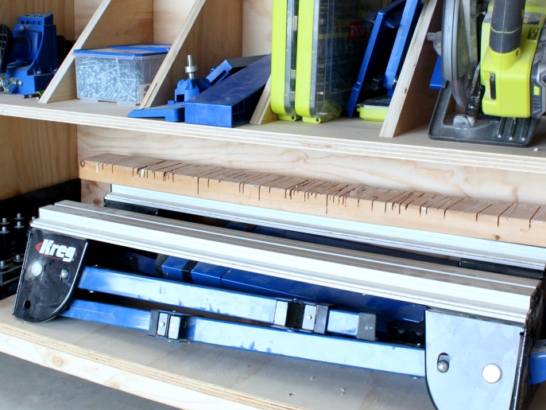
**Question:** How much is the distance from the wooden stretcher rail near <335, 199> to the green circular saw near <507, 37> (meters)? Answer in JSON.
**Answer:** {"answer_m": 0.45}

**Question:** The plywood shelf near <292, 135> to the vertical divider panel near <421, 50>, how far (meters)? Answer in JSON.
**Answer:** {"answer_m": 0.21}

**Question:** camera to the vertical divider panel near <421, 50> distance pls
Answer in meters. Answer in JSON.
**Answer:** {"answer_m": 1.29}

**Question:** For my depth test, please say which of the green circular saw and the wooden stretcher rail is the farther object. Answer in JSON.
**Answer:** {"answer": "wooden stretcher rail"}

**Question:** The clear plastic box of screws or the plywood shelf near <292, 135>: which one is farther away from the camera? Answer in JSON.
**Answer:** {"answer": "clear plastic box of screws"}

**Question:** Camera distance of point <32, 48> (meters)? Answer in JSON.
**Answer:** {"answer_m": 1.67}

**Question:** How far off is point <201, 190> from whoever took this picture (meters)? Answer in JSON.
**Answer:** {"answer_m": 1.60}

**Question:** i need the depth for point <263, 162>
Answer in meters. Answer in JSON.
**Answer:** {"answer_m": 1.68}

